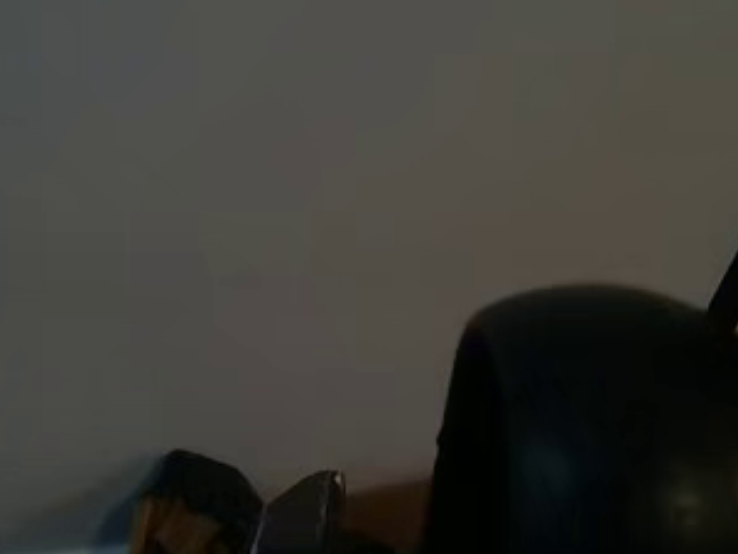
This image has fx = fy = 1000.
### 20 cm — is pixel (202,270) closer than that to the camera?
no

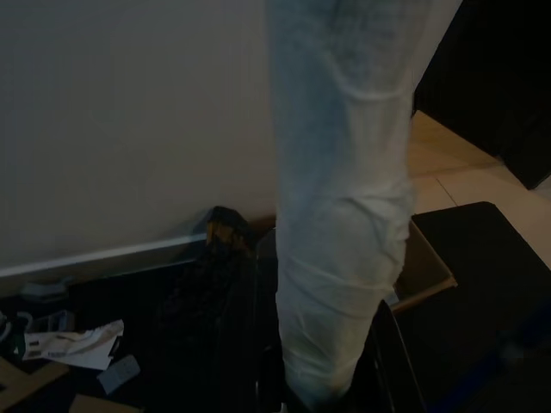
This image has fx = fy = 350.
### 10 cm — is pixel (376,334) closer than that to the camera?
yes

